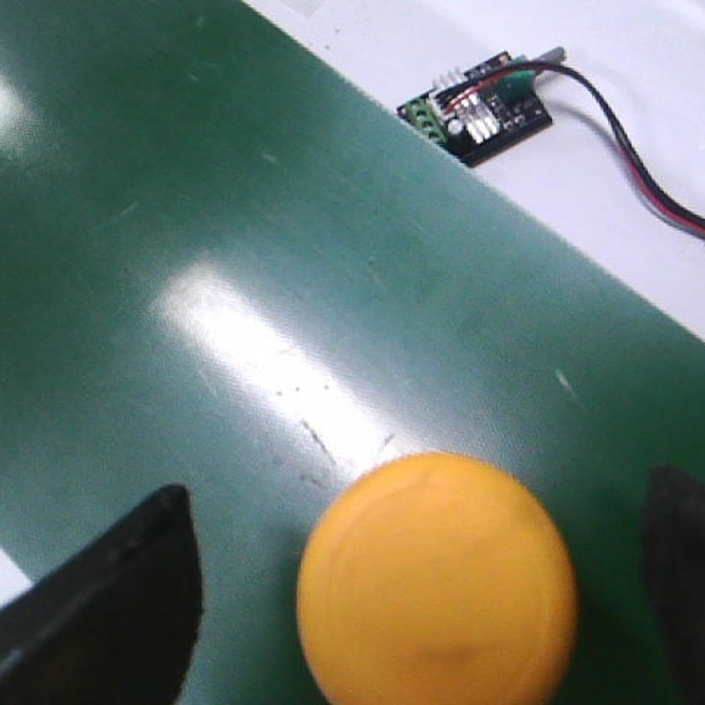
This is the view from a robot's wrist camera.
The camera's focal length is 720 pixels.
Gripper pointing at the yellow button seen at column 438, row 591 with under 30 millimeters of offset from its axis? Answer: yes
